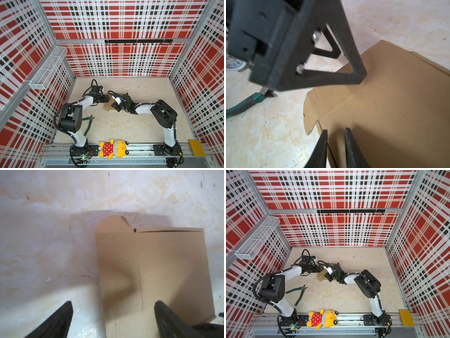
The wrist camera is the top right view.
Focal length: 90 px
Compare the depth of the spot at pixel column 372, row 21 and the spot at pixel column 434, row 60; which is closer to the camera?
spot at pixel column 434, row 60
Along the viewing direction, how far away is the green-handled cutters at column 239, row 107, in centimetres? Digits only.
21.1
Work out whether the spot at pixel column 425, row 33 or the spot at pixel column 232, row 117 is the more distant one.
spot at pixel column 232, row 117
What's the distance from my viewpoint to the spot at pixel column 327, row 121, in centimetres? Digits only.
11.1
